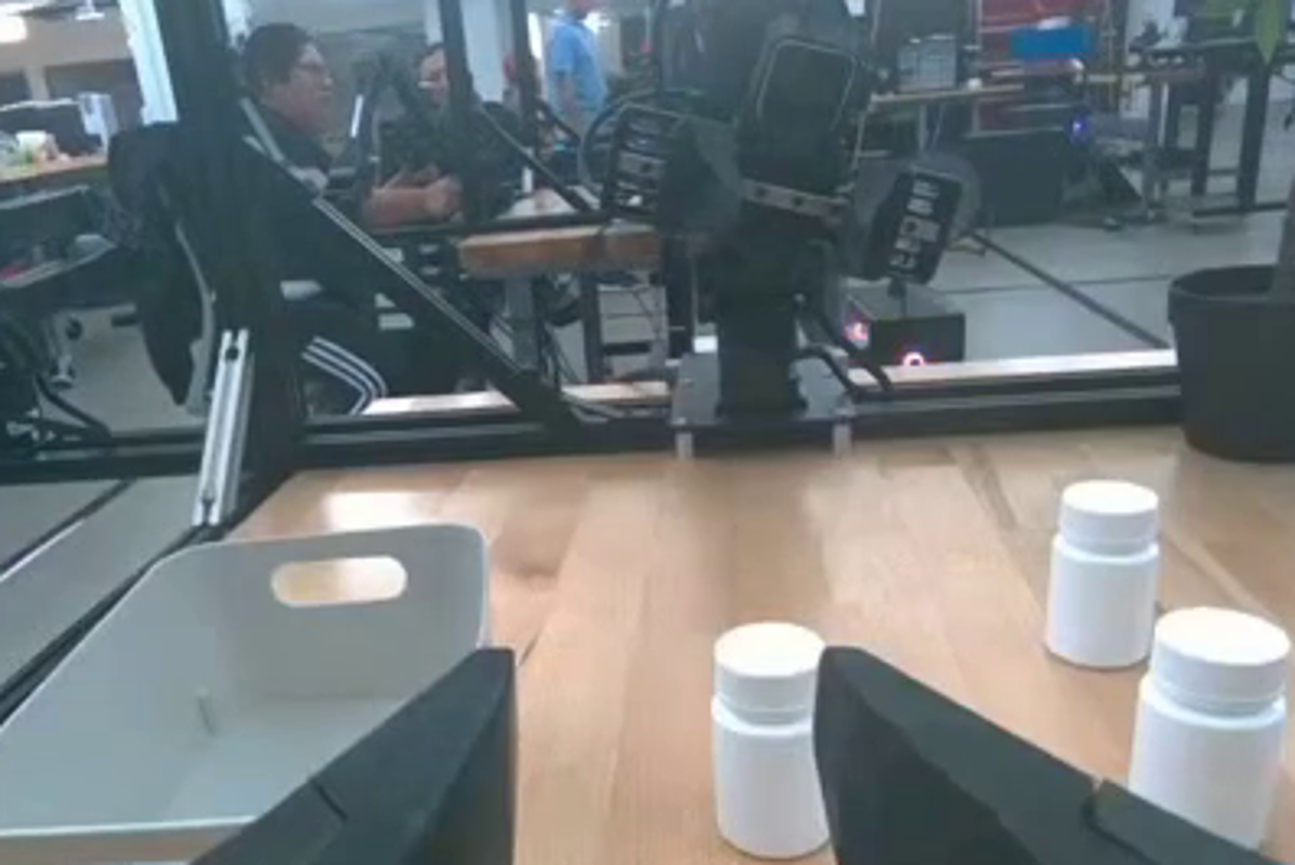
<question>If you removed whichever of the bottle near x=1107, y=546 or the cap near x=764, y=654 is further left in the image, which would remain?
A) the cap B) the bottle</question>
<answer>B) the bottle</answer>
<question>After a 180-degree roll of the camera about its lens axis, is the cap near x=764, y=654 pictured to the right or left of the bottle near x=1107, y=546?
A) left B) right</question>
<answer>B) right</answer>
